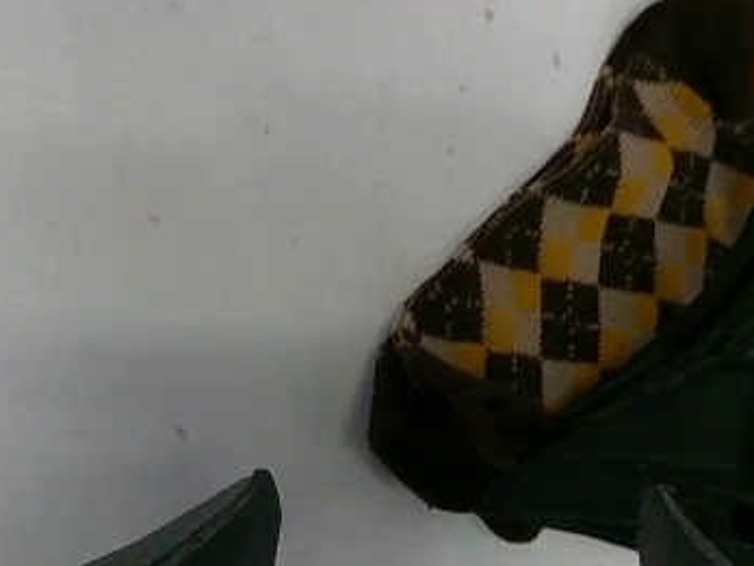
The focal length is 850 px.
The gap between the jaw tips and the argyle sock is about nineteen centimetres.
